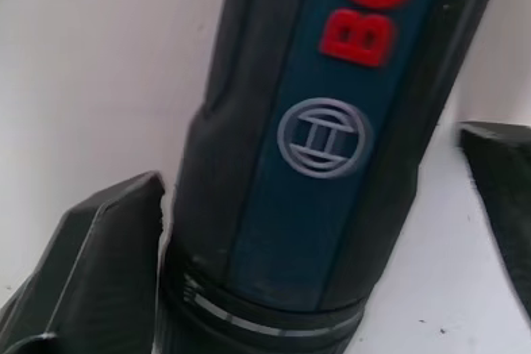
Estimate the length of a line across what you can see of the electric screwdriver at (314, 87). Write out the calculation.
Real size ≈ 3.4 cm
Endpoints: (215, 49), (430, 133)
Apparent size = √((430 - 215)² + (133 - 49)²) = 231 px
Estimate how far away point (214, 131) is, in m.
0.081
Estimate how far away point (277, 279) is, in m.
0.084
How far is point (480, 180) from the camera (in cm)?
9.4
